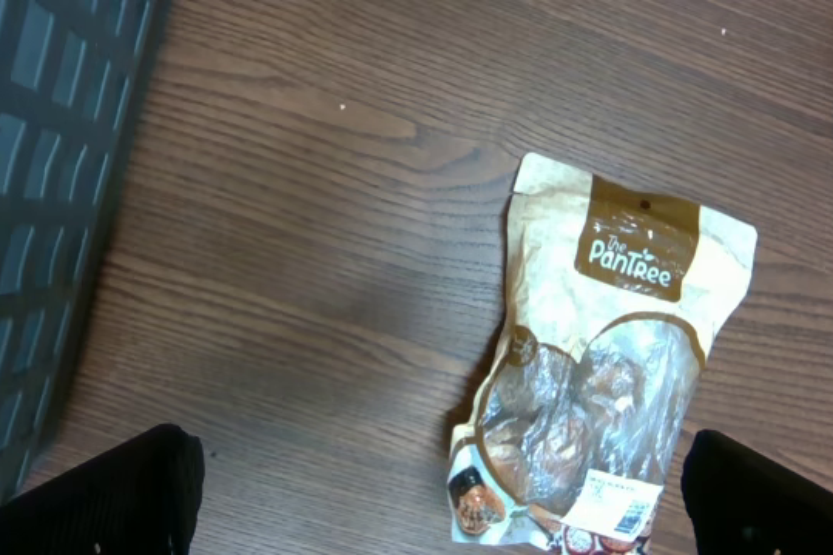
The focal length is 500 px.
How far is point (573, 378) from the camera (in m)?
0.28
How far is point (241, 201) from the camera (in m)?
0.29
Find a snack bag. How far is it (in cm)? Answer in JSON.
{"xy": [631, 261], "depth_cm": 28.8}
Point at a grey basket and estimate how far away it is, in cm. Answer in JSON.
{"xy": [45, 60], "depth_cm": 17.3}
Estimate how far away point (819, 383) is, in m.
0.33
